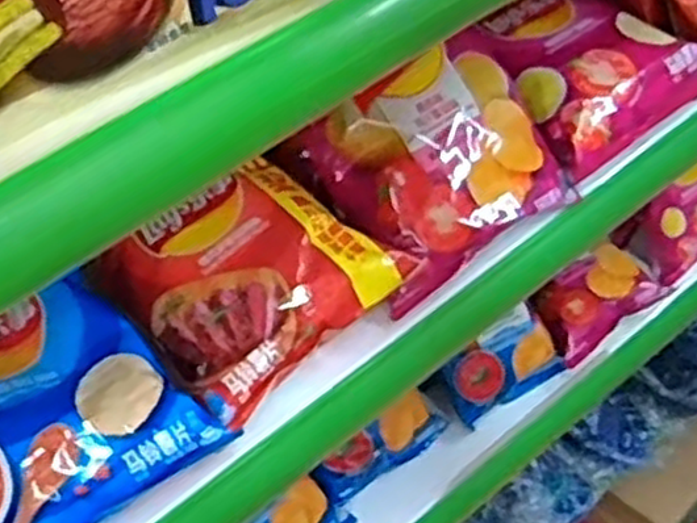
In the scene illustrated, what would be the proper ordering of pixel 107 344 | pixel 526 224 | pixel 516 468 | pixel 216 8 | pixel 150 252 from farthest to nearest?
pixel 516 468, pixel 526 224, pixel 150 252, pixel 107 344, pixel 216 8

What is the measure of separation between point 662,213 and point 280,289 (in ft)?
1.724

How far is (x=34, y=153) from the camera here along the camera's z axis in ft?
1.151

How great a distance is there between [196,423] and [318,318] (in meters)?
0.096

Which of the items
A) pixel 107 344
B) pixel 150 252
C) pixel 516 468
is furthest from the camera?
pixel 516 468

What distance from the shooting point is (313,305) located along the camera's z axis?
0.536 meters

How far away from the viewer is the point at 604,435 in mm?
1101

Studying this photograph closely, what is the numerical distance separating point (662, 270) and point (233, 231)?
552 mm

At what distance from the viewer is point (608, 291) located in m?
0.871

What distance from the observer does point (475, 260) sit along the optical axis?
1.972 feet

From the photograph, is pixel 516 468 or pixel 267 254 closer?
pixel 267 254

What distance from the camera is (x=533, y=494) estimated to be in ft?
3.425

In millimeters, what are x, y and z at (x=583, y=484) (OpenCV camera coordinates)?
(282, 268, 1066)

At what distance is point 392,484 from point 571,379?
205 mm

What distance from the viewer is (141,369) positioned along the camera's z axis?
49.7 centimetres

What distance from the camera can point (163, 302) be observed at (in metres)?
0.542

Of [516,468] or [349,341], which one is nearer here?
[349,341]

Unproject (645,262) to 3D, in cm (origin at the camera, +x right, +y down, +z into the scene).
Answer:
(32.0, 0.1, 97.0)

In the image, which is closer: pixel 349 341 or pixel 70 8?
pixel 70 8

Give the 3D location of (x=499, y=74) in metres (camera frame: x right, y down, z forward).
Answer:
(0.102, -0.126, 0.620)

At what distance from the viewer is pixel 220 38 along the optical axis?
36.7 cm

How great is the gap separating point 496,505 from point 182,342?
2.011 feet

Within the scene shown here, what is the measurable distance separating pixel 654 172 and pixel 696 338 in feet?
0.912
